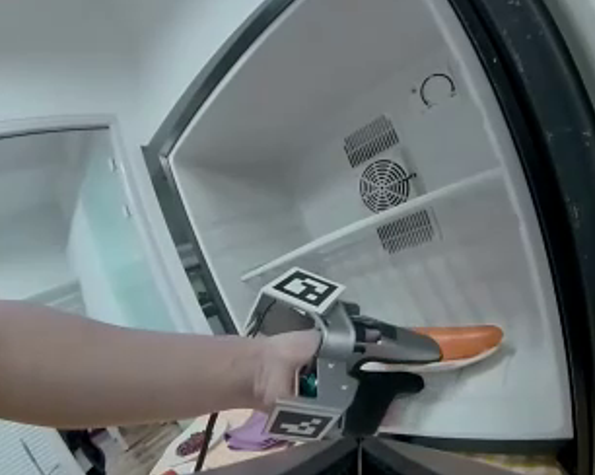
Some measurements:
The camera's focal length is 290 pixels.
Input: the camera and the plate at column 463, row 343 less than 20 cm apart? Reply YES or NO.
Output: NO
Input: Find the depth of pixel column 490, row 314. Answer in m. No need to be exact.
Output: about 0.33 m
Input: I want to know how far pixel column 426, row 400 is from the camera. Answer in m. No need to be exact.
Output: about 0.27 m
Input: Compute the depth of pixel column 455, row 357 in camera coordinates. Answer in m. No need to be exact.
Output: about 0.26 m
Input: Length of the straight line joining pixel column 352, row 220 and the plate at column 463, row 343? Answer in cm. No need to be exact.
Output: about 24 cm
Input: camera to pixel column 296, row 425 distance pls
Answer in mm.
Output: about 198 mm
